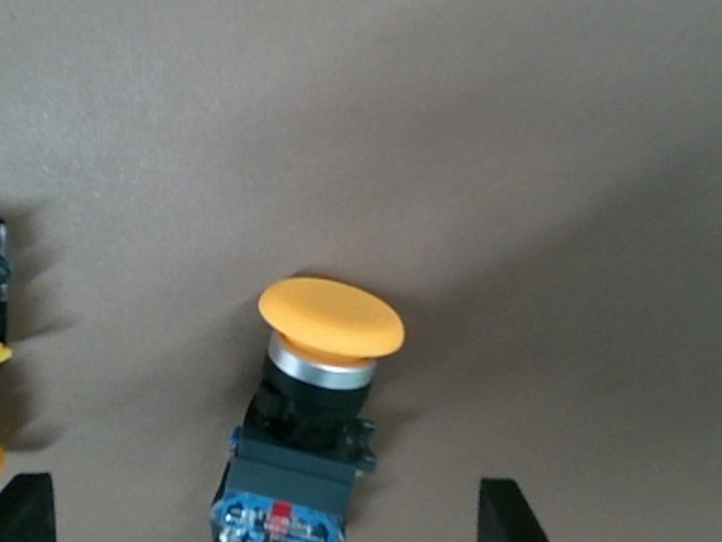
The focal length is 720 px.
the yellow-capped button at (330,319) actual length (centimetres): 3.8
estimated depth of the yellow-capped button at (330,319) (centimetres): 18.3
